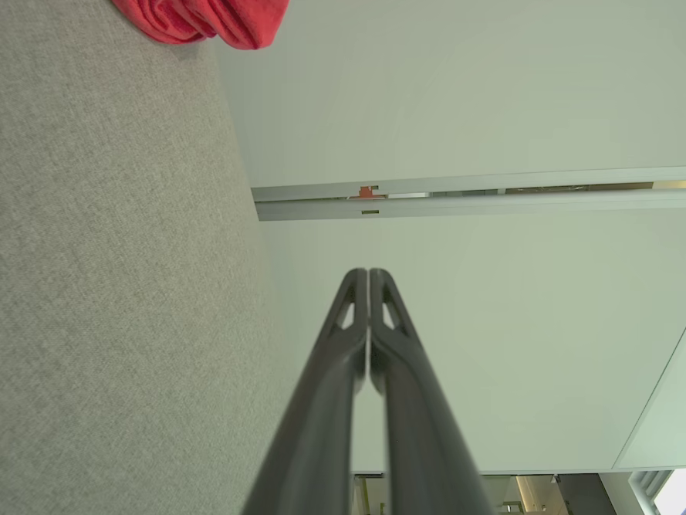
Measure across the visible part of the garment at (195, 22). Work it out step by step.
Actual span ≈ 9.3 cm
Endpoints: (132, 22), (280, 22)
Span in pixels = 280 - 132 = 148 px
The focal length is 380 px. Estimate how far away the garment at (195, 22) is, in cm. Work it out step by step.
Depth = focal length × actual span / span in pixels = 380 × 9.3 / 148 = 23.9 cm
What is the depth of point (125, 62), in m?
0.21
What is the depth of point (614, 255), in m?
0.79
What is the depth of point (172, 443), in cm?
24.6
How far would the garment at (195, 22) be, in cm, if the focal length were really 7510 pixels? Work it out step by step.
Depth = focal length × actual span / span in pixels = 7510 × 9.3 / 148 = 471.9 cm
